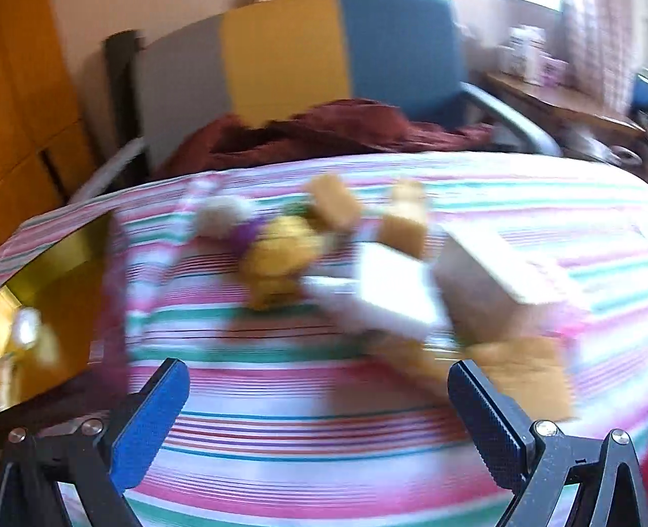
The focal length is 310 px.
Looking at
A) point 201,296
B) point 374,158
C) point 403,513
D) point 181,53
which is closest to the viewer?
point 403,513

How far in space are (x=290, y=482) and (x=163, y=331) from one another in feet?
0.579

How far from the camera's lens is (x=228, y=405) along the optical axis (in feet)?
0.651

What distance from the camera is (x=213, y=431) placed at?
183 mm

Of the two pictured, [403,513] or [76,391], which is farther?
[76,391]

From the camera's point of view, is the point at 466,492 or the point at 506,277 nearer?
the point at 466,492

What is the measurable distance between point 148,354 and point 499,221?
389 millimetres

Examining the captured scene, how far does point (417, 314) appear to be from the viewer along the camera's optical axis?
0.179 meters

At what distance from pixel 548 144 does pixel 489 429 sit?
2.291ft

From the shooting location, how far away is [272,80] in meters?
0.833

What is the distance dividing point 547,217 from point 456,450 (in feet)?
1.010

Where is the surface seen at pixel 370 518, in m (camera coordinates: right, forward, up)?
(0.028, 0.133, -0.146)

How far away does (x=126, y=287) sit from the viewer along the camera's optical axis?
0.297 m

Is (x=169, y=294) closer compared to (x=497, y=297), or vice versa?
(x=497, y=297)

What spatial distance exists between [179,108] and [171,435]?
3.394ft

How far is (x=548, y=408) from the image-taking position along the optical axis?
0.128m

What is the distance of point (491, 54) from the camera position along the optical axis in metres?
0.960

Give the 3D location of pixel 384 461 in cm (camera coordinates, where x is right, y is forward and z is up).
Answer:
(3.8, 16.0, -12.1)

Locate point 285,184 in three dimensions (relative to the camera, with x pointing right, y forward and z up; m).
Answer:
(-0.053, 0.421, 0.109)

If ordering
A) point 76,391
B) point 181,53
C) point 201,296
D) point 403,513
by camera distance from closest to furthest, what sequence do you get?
point 403,513 → point 76,391 → point 201,296 → point 181,53

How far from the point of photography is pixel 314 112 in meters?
0.573

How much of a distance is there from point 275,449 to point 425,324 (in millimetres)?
124

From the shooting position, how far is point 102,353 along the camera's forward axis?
0.183m
